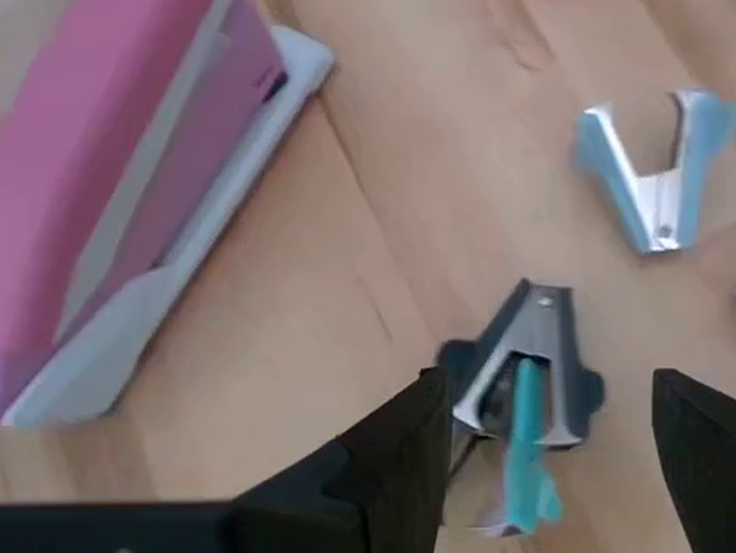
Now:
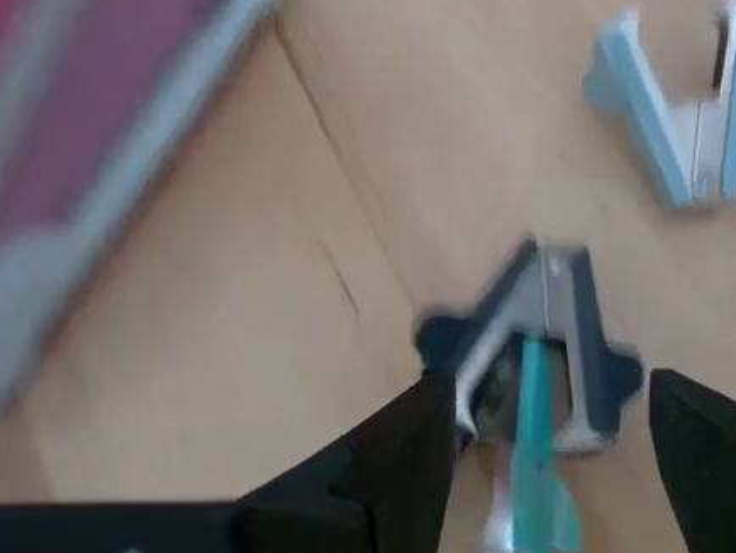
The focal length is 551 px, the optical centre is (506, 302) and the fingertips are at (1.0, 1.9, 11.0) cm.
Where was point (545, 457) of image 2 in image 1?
[531, 449]
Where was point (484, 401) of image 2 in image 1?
[488, 407]
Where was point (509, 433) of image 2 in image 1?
[506, 431]
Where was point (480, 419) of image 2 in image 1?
[486, 421]
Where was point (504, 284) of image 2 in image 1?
[505, 314]
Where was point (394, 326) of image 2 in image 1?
[418, 348]
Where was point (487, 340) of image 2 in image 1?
[491, 360]
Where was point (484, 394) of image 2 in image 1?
[488, 402]
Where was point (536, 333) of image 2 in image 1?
[528, 353]
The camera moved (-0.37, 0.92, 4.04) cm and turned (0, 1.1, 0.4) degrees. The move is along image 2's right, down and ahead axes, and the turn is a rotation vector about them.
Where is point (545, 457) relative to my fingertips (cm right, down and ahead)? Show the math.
In image 1: (531, 449)
Lens distortion: small
With the camera's turn undone = (531, 449) rotated by (0, -1.1, -0.4) degrees = (521, 449)
Disparity in x = 521 − 545 = -24 px
Pixels from centre = 521 − 506 = 15 px
Depth = (focal length × move right − pixels from centre × move ahead) ÷ disparity = (551 × (-0.37) − 15 × 4.04) ÷ (-24) = (-203.87 − 60.6) ÷ (-24) = -264.47 ÷ (-24) = 11.0 cm
Right of the camera = (x − centre x) × depth ÷ focal length = (545 − 506) × 11.0 ÷ 551 = 0.8 cm
Down from the camera = (y − centre y) × depth ÷ focal length = (457 − 302) × 11.0 ÷ 551 = 3.1 cm
From the fingertips = (right, down, depth) − fingertips = (0.8, 3.1, 11.0) − (1.0, 1.9, 11.0) = (-0.2, 1.2, 0.0) cm
Would closing now pinch that exact spot? maybe
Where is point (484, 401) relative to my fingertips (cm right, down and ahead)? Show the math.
In image 1: (488, 407)
Lens distortion: small
With the camera's turn undone = (488, 407) rotated by (0, -1.1, -0.4) degrees = (478, 407)
Disparity in x = 478 − 484 = -6 px, too small to triangulate
Estimated depth ≈ 13.0 cm
Right of the camera = (x − centre x) × depth ÷ focal length = (484 − 506) × 13.0 ÷ 551 = -0.5 cm
Down from the camera = (y − centre y) × depth ÷ focal length = (401 − 302) × 13.0 ÷ 551 = 2.3 cm
From the fingertips = (right, down, depth) − fingertips = (-0.5, 2.3, 13.0) − (1.0, 1.9, 11.0) = (-1.5, 0.4, 2.0) cm
Would closing now pinch that exact spot? no
